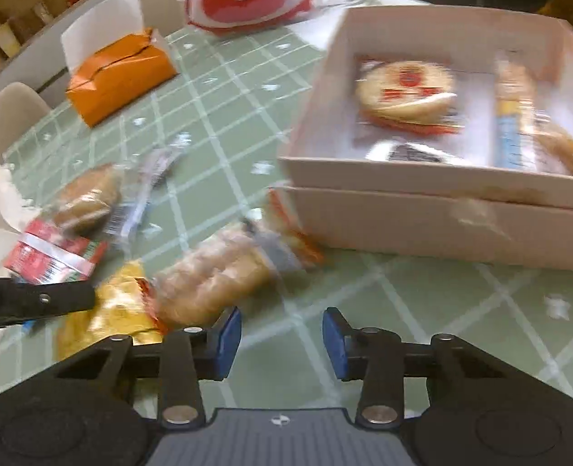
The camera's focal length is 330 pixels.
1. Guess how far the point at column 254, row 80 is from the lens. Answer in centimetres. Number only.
34.3
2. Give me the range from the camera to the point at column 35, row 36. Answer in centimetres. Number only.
87.2
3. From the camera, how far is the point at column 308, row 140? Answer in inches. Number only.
6.8
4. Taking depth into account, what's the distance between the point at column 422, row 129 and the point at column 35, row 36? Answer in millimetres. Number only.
1426
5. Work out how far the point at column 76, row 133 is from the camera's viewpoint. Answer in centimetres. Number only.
44.5
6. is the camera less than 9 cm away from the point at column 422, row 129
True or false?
false
